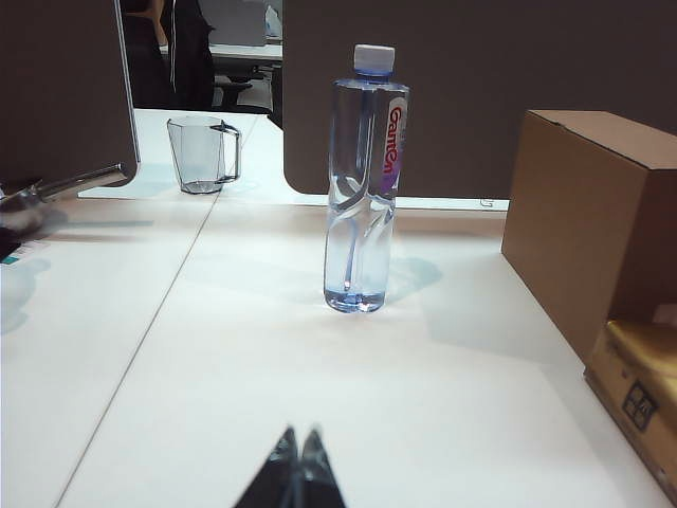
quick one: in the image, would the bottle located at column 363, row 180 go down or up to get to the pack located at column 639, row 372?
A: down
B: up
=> A
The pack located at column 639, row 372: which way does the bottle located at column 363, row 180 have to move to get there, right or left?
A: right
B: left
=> A
